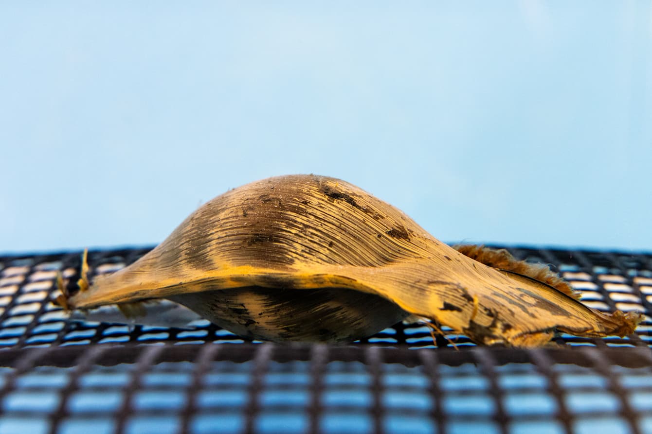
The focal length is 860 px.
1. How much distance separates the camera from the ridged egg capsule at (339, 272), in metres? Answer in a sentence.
Relative to the camera, the ridged egg capsule at (339, 272) sits at a depth of 0.147 m.
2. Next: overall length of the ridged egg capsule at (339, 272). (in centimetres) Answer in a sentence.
Based on the photo, the length of the ridged egg capsule at (339, 272) is estimated at 10.5 cm.
